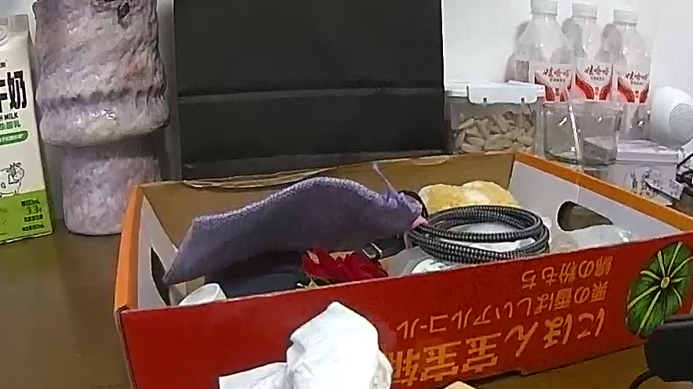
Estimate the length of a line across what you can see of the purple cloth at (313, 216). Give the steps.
True size ≈ 13.4 cm
Edges: (182, 241), (413, 198)
Size in pixels = sqrt((413 - 182)^2 + (241 - 198)^2) = 235 px
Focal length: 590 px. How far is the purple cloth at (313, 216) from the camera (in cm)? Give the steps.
Depth = focal length * true size / size in pixels = 590 * 13.4 / 235 = 33.6 cm
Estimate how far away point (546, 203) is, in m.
0.47
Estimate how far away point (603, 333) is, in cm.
30.5
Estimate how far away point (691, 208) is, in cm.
59.3
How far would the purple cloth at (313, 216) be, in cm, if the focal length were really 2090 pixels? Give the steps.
Depth = focal length * true size / size in pixels = 2090 * 13.4 / 235 = 119.2 cm
